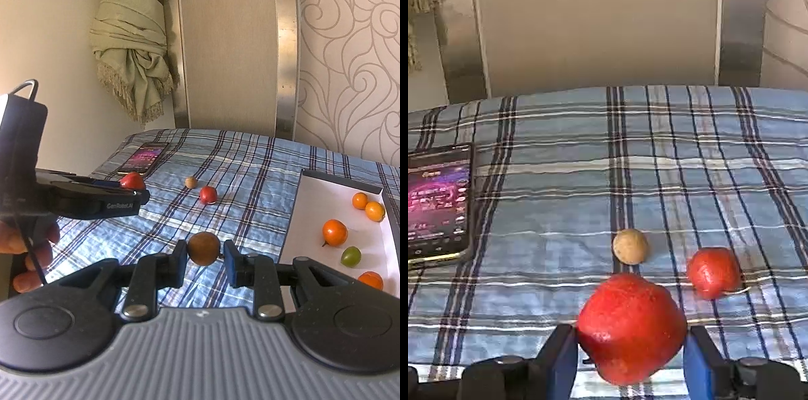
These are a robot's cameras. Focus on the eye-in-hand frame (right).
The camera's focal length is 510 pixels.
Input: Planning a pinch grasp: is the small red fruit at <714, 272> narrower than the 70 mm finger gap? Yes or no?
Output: yes
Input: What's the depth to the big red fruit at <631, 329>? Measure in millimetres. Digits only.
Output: 141
